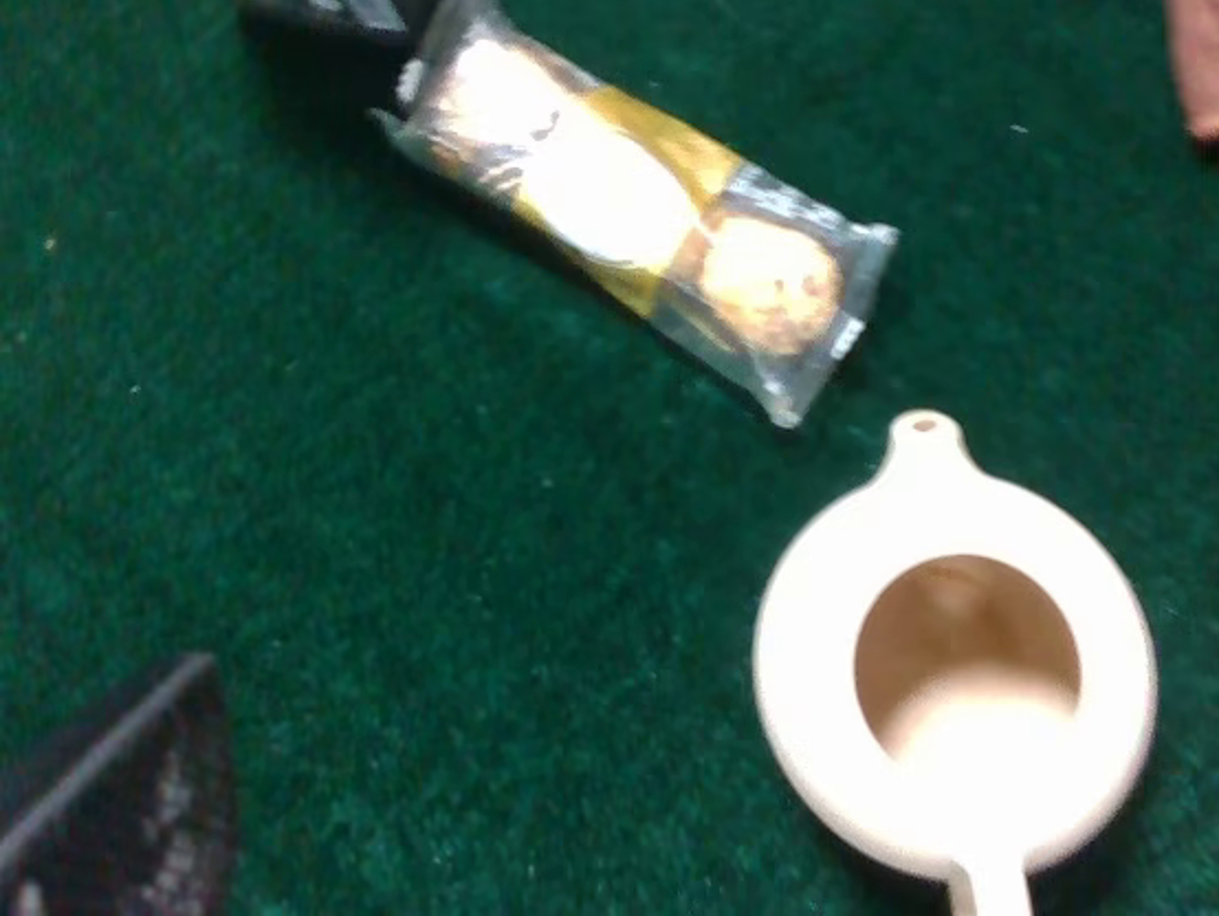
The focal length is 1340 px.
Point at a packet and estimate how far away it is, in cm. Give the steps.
Position in the image: (744, 271)
Opposite edges: (408, 65), (854, 338)
Size in pixels = √((854 - 408)² + (338 - 65)²) = 523 px
Actual size ≈ 13.5 cm
Depth = focal length × actual size / size in pixels = 1340 × 13.5 / 523 = 34.6 cm
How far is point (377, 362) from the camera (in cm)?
35.8
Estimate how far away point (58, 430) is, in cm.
35.9
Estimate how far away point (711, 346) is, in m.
0.34
